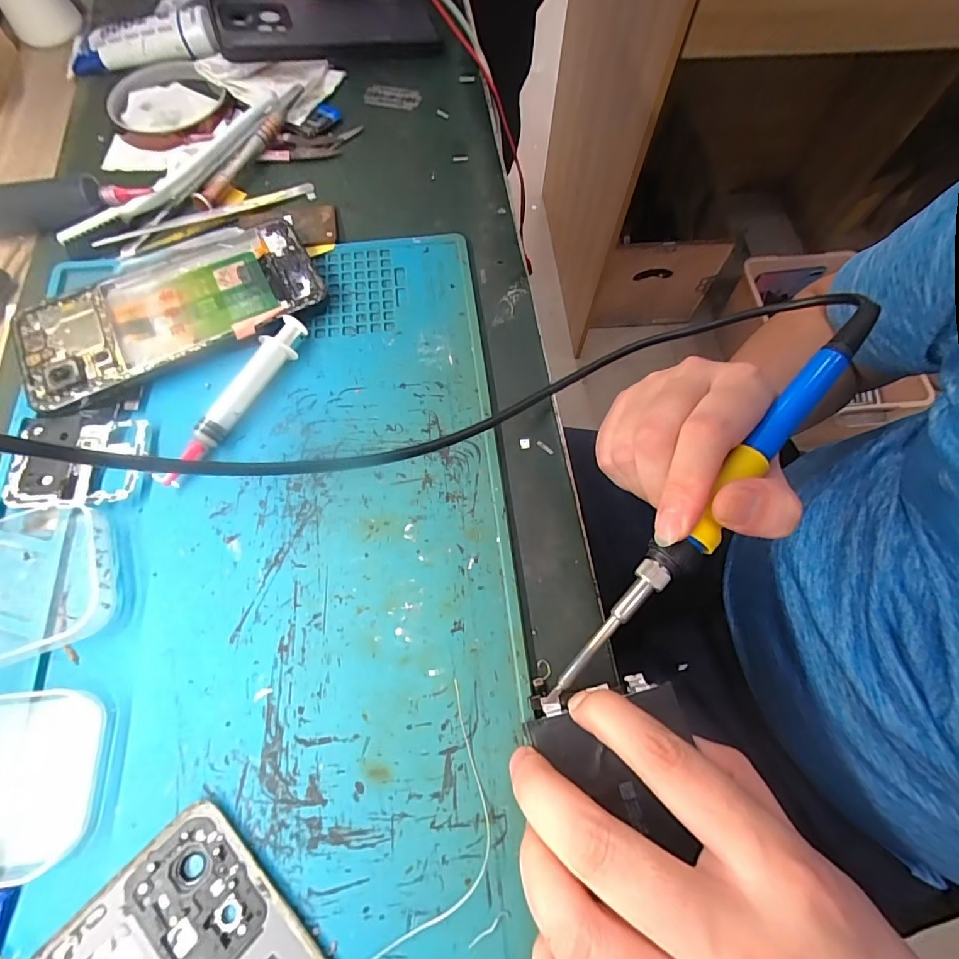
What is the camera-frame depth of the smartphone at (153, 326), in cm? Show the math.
Opposite edges: (19, 364), (306, 252)
True span parallel to the image plane ≈ 17.3 cm
Apparent span = √((306 − 19)² + (364 − 252)²) = 308 px
Focal length ≈ 470 px
Depth = focal length × true span / apparent span = 470 × 17.3 / 308 = 26.4 cm
